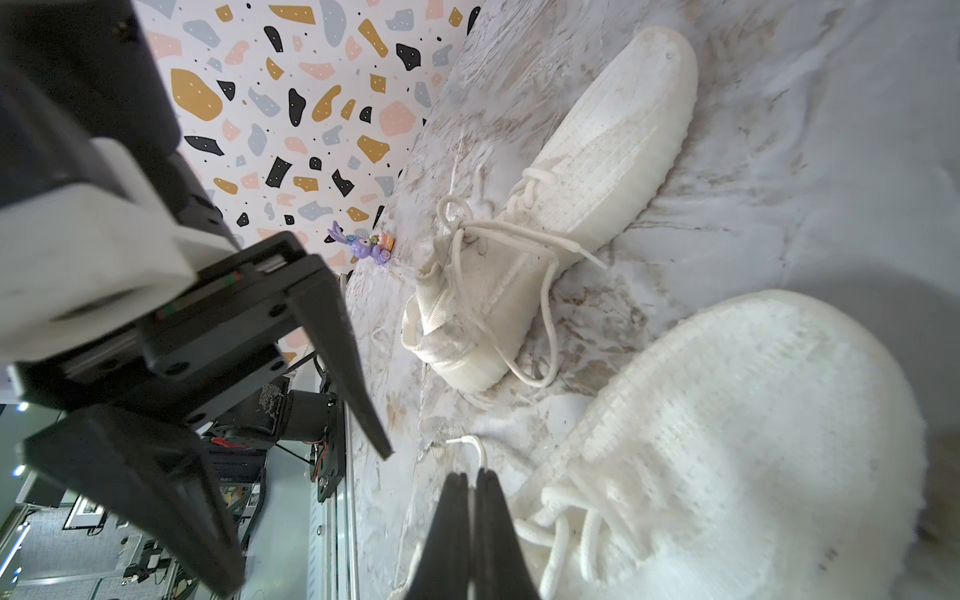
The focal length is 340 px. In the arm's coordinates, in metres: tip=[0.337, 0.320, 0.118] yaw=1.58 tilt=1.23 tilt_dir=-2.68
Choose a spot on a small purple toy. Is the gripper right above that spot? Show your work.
Small purple toy: pixel (363, 249)
Spot straight below the gripper: (579, 496)
Gap right in the picture ≈ -0.318 m
Gap up in the picture ≈ 0.304 m
Picture right, in the arm's axes = (cos(yaw), sin(yaw)) = (cos(1.58), sin(1.58)) = (-0.009, 1.000)
Picture up, in the arm's axes = (-sin(yaw), cos(yaw)) = (-1.000, -0.009)
Move = gap right × picture right + gap up × picture up = -0.318 × (-0.009, 1.000) + 0.304 × (-1.000, -0.009) = (-0.301, -0.321) m
New position = tip + move = (0.337, 0.320) + (-0.301, -0.321) = (0.036, -0.001) m
Distance to move = √((-0.301)² + (-0.321)²) = 0.440 m
Lined up (within 0.02 m)? 0.440 ≥ 0.02, so no
